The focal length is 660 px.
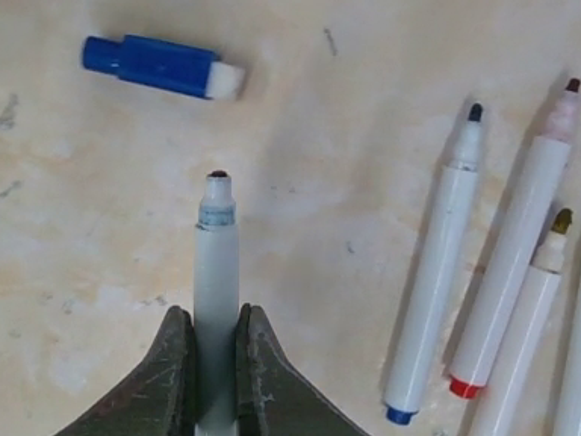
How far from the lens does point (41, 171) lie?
181mm

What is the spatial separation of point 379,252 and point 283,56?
0.058 metres

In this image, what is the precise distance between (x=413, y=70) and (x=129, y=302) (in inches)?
3.98

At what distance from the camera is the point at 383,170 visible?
177 millimetres

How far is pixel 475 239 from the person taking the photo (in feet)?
0.587

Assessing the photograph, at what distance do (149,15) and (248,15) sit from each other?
2.7cm

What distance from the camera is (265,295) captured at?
18.4cm

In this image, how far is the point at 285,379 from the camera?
0.099m

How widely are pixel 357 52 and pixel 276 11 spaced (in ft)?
0.078

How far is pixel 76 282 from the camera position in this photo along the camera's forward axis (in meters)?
0.186

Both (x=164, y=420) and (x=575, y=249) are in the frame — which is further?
(x=575, y=249)

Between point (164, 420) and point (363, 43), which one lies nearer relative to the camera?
point (164, 420)

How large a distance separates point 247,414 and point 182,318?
0.156 feet

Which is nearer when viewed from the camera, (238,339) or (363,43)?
(238,339)

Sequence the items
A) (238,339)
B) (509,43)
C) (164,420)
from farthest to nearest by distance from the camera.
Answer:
(509,43), (238,339), (164,420)

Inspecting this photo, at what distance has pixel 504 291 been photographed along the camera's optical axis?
0.567ft

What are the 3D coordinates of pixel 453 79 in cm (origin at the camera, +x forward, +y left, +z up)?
(17.2, -4.1, 3.6)

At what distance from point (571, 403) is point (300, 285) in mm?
79

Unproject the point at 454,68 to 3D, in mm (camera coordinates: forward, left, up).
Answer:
(172, -42, 38)

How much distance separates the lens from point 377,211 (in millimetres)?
179

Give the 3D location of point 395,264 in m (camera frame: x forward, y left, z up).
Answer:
(0.181, -0.028, -0.013)

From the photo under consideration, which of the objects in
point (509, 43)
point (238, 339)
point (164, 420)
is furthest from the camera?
point (509, 43)

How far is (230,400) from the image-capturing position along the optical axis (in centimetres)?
12.8
